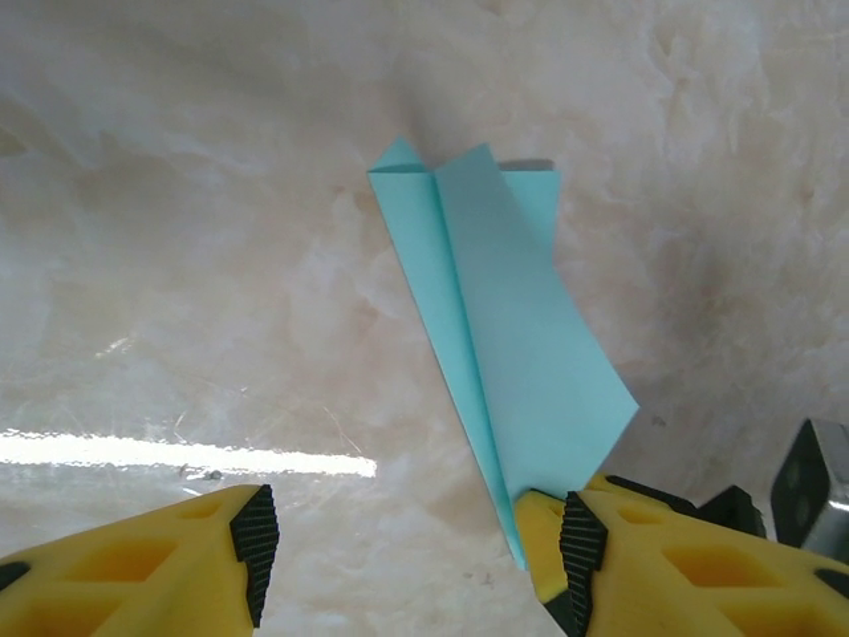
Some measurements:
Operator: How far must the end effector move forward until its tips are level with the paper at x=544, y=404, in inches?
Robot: About 3.5 inches, forward only.
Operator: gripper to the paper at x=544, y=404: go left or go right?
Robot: I'm going with right.
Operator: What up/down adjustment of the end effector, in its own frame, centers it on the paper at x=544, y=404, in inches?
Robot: Go 1.5 inches down.
